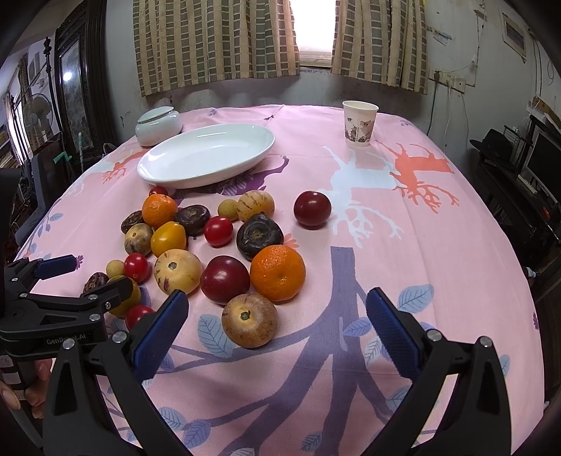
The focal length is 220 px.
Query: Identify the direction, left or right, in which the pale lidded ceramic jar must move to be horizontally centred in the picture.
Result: right
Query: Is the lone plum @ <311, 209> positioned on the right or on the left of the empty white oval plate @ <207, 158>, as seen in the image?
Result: right
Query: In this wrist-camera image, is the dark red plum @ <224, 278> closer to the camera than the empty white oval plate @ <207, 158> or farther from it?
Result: closer
